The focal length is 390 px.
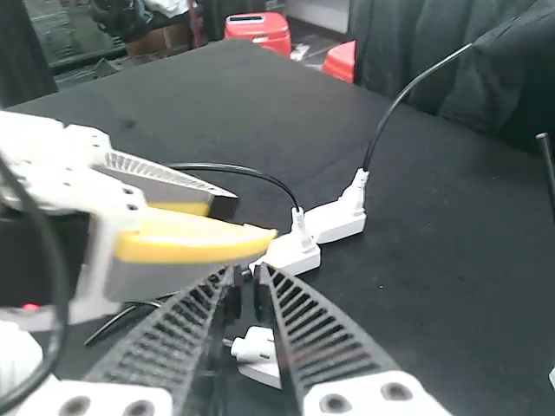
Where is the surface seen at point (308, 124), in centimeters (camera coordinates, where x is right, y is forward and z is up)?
(2.8, 49.0, 10.6)

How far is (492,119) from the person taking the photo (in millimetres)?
483

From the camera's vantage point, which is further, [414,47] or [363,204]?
[414,47]

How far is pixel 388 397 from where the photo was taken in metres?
0.076

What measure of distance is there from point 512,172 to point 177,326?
39.7 cm

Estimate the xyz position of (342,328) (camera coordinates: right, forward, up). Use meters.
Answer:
(0.014, 0.093, -0.029)

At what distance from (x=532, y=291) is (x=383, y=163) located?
17.7 centimetres

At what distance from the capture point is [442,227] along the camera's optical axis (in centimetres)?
33.6

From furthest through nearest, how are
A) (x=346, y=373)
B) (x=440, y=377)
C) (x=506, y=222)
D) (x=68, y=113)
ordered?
(x=68, y=113), (x=506, y=222), (x=440, y=377), (x=346, y=373)

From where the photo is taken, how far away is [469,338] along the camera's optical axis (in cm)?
26.3

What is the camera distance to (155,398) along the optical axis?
0.072 metres

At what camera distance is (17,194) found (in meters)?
0.093

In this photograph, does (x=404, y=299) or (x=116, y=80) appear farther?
(x=116, y=80)

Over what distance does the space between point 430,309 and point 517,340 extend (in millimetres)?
57

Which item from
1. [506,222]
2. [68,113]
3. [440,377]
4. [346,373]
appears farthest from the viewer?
[68,113]

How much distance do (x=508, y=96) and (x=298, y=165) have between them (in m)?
0.262

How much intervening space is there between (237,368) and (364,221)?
6.45 inches

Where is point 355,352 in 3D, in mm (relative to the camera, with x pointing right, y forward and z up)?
(15, 87, -32)

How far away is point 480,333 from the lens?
265 millimetres

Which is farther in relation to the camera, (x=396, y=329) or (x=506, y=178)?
(x=506, y=178)

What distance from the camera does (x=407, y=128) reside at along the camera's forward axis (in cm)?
45.2

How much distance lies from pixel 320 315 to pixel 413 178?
0.316 metres

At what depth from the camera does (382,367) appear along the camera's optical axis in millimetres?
83
